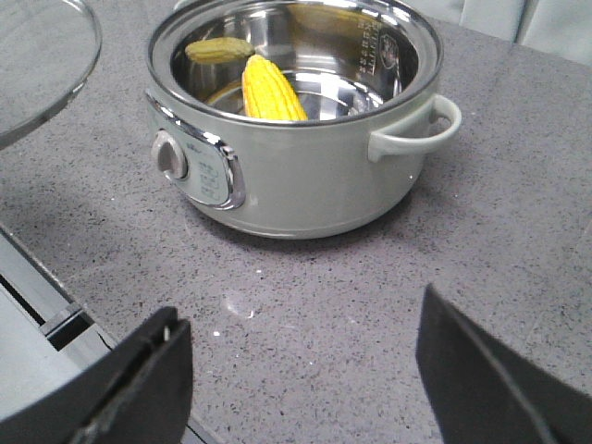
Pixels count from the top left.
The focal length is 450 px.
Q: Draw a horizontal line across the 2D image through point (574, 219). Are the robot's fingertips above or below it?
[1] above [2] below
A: 2
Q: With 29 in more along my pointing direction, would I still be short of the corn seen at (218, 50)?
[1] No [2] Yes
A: 1
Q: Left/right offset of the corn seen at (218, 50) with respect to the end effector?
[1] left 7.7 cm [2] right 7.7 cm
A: 1
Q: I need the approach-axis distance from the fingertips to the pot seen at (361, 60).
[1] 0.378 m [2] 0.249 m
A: 1
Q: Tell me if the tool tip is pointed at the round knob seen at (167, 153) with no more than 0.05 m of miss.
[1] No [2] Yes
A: 1
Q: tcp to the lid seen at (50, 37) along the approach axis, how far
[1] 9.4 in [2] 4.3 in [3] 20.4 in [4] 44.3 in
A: 1
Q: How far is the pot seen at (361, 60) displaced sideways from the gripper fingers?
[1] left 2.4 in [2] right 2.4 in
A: 2
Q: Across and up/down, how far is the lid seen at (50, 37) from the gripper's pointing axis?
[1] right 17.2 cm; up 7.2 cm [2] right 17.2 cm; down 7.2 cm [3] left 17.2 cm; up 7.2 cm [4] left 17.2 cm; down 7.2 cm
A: 3
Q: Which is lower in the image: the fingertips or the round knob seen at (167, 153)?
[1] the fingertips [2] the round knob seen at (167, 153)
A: 1
